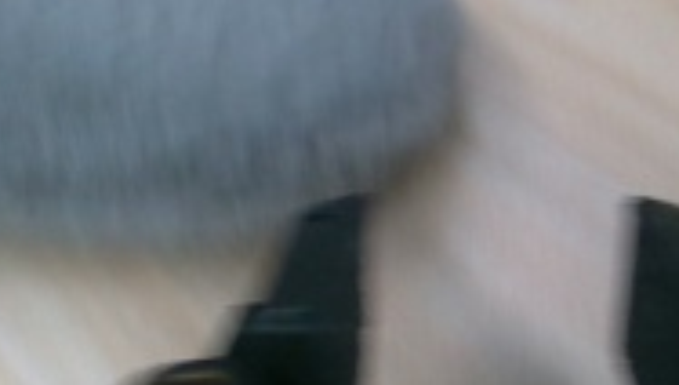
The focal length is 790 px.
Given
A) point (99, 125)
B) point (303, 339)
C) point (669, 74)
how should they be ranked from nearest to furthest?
point (303, 339)
point (99, 125)
point (669, 74)

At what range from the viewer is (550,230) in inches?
5.64

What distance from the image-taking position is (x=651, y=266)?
87 millimetres

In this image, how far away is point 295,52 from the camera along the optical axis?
0.430 ft

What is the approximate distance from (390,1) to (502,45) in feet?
0.122

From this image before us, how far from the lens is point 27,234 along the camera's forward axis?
147mm

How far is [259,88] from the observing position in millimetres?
130

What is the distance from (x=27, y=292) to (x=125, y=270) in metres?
0.018

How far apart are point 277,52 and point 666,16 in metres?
0.086

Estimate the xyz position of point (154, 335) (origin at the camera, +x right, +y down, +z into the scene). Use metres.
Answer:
(-0.033, 0.026, 0.145)

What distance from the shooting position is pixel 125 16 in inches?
5.29

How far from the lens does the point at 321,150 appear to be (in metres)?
0.131

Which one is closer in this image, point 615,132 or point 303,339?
point 303,339

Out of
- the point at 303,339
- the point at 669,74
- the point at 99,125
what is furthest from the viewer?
the point at 669,74

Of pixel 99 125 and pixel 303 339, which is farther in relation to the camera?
pixel 99 125

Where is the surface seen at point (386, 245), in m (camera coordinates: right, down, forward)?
(0.009, 0.010, 0.147)

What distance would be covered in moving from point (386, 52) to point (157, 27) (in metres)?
0.038

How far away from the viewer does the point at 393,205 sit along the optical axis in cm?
15.0

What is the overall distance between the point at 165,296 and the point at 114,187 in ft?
0.082

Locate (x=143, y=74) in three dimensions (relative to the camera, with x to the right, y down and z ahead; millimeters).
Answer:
(-31, -19, 132)

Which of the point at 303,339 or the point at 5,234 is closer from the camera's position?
the point at 303,339

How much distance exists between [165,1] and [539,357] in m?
0.087

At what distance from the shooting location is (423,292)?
14.2 centimetres
